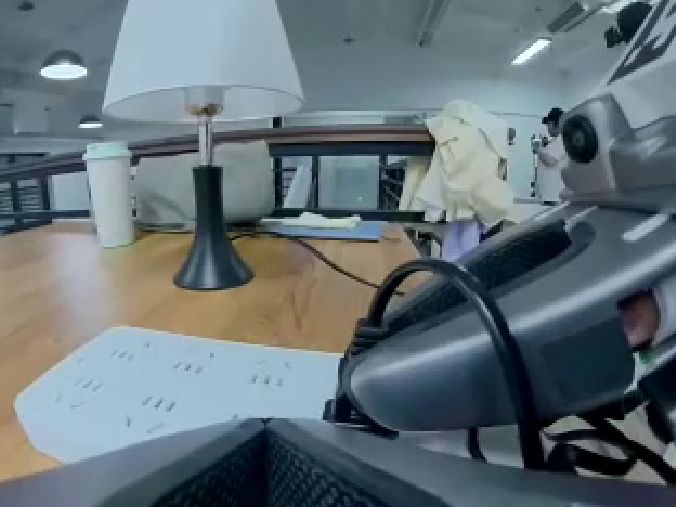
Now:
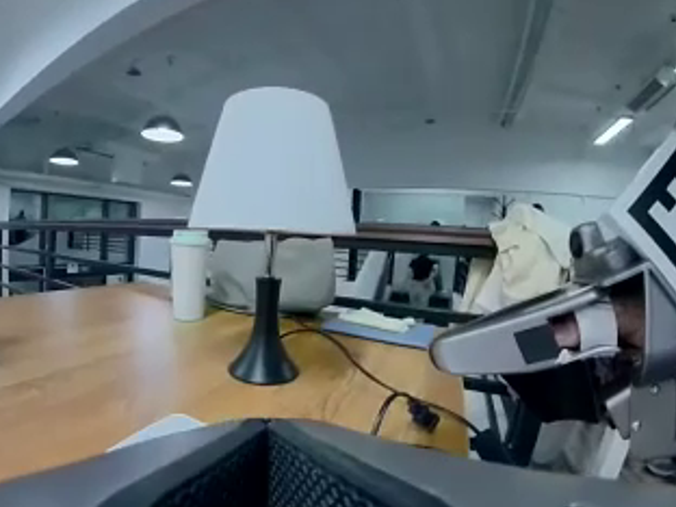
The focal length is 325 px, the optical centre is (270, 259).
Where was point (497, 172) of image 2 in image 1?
[415, 90]
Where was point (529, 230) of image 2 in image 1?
[467, 123]
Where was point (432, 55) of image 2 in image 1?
out of view
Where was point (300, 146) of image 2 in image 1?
out of view
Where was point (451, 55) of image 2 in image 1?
out of view
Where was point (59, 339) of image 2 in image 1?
out of view
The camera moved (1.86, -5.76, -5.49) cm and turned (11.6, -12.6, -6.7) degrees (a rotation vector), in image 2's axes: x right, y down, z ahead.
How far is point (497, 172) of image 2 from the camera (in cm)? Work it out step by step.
Same point in image 1: (415, 90)
Lens distortion: too large to triangulate
Depth by eye ≈ 477.4 cm
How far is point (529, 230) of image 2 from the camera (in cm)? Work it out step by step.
Same point in image 1: (467, 123)
Lens distortion: too large to triangulate
Depth by eye ≈ 63.7 cm
